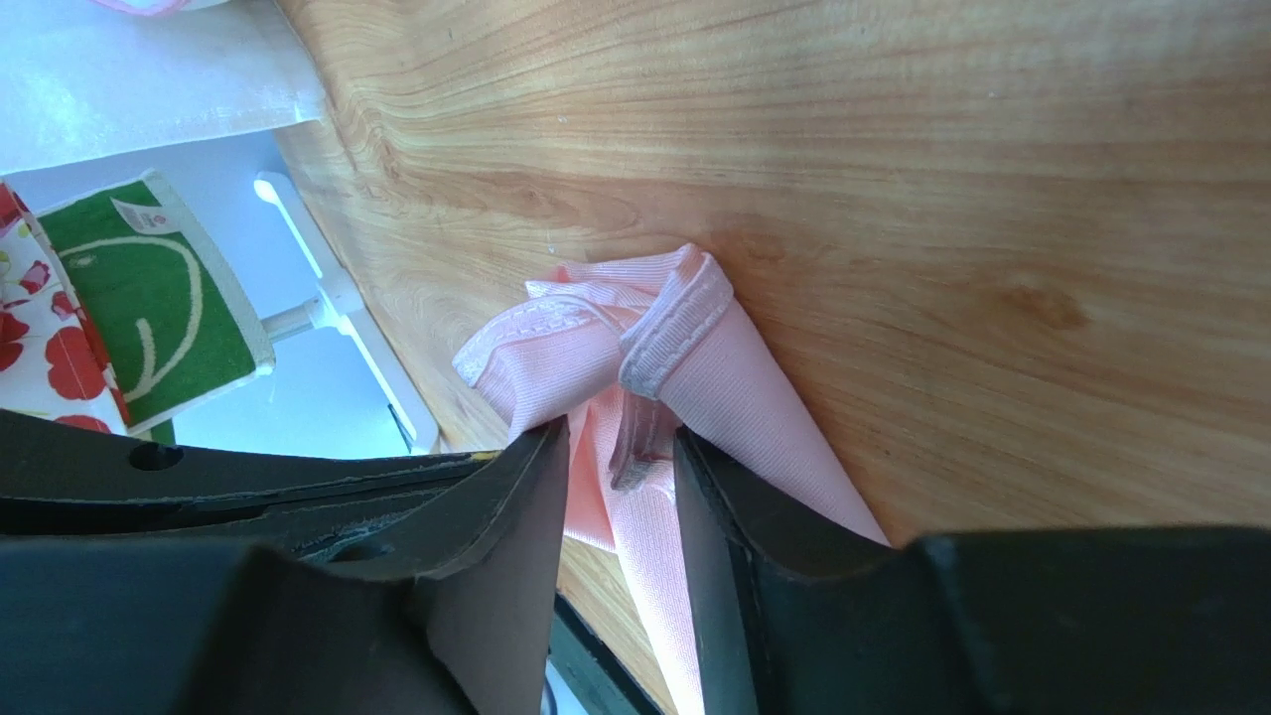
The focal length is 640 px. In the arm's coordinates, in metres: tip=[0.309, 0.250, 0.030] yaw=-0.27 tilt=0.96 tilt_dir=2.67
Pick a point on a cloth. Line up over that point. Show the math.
Cloth: pixel (629, 351)
Spot straight below the gripper: (624, 429)
Gap right in the picture: about 0.010 m
Gap up in the picture: about 0.033 m
Picture right, in the arm's axes = (cos(yaw), sin(yaw)) = (cos(-0.27), sin(-0.27)) = (0.964, -0.267)
Picture up, in the arm's axes = (-sin(yaw), cos(yaw)) = (0.267, 0.964)
Move = gap right * picture right + gap up * picture up = 0.010 * (0.964, -0.267) + 0.033 * (0.267, 0.964) = (0.018, 0.029) m
Goal = tip + move = (0.309, 0.250) + (0.018, 0.029) = (0.327, 0.279) m
Length of the move = sqrt(0.018^2 + 0.029^2) = 0.034 m
Already lined up (within 0.02 m)? 0.034 >= 0.02, so no
